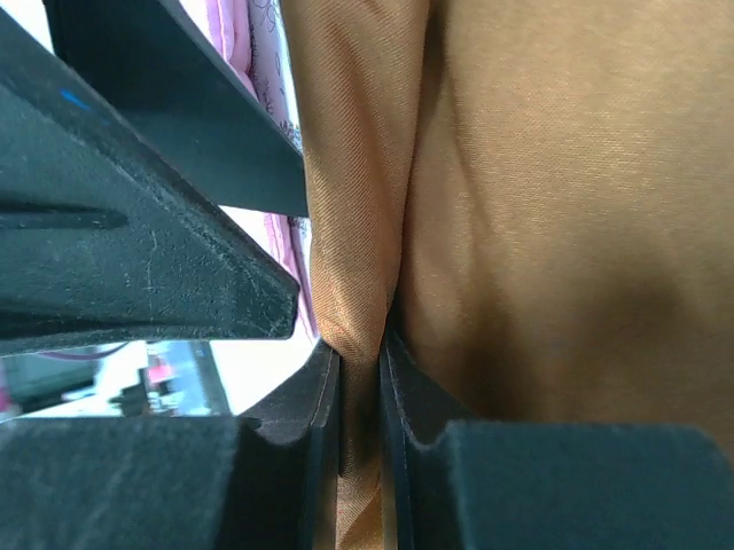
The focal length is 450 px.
Prompt: Quick one: is the cloth @ <521, 159> leftward of the tool tip?
Response: Nope.

Prompt: How far from the camera would you say the cloth @ <521, 159> is? Measure in m.
Response: 0.094

